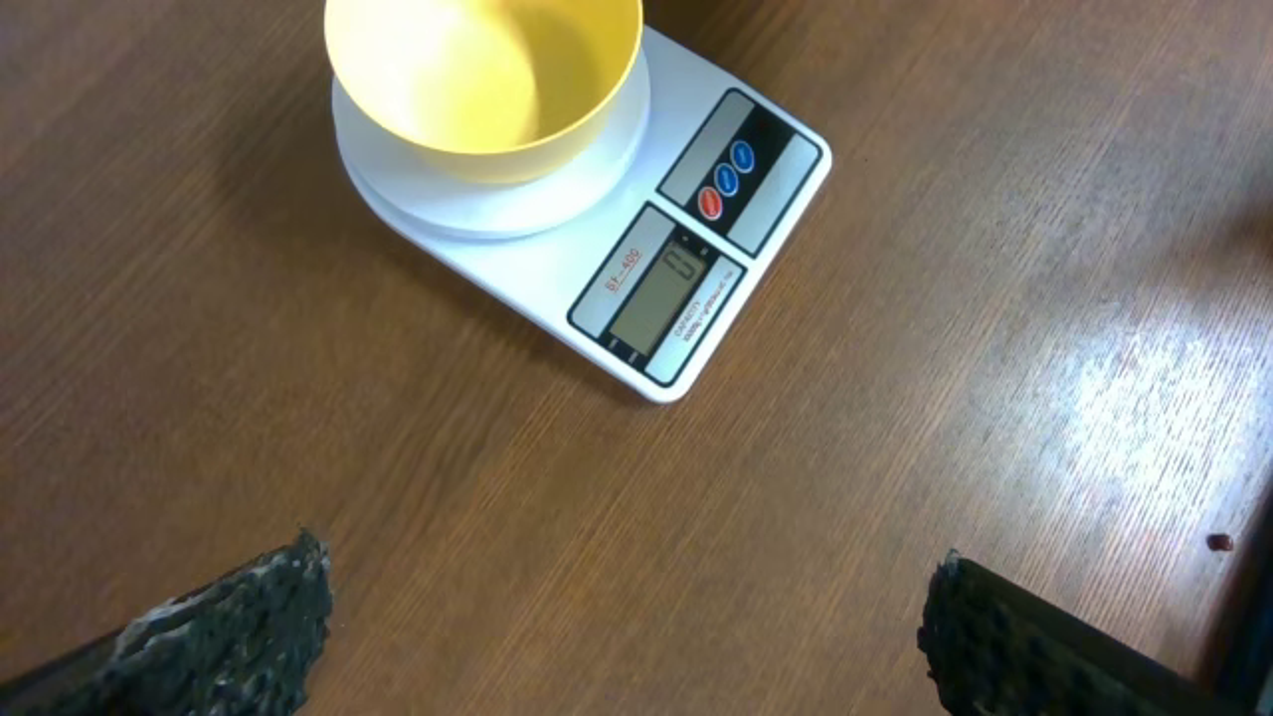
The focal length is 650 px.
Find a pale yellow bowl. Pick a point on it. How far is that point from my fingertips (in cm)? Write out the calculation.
Where the fingertips would meet: at (631, 587), depth ≈ 9.5 cm
Pale yellow bowl: at (488, 78), depth ≈ 28.3 cm
Ahead = object depth - fingertip depth = 28.3 - 9.5 = 18.8 cm
Right of the fingertips ≈ -6.5 cm
Down from the fingertips ≈ -15.7 cm
Total distance = sqrt(ahead^2 + right^2 + down^2) = sqrt(18.8^2 + (-6.5)^2 + (-15.7)^2) = 25.3 cm
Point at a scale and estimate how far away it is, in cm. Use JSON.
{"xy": [625, 247], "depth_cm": 28.9}
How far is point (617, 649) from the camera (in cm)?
27.2
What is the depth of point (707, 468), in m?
0.29
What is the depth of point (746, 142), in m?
0.30
